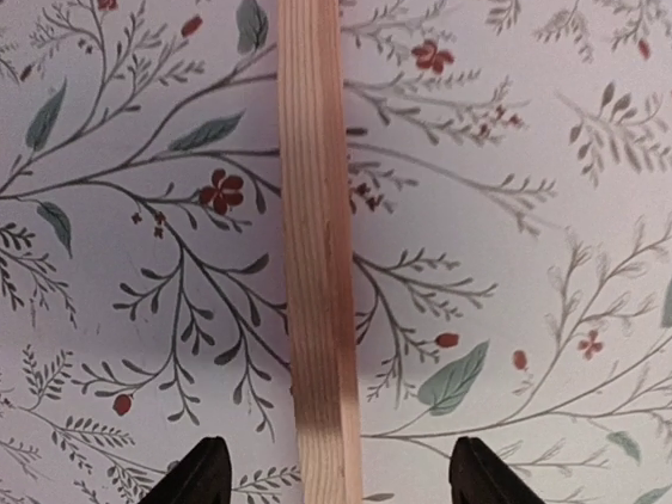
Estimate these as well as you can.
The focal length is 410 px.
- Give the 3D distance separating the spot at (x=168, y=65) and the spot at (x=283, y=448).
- approx. 15.2 centimetres
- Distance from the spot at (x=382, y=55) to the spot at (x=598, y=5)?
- approx. 10.8 centimetres
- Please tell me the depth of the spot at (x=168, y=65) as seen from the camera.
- approx. 13.6 centimetres
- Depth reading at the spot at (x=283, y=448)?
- approx. 14.1 centimetres
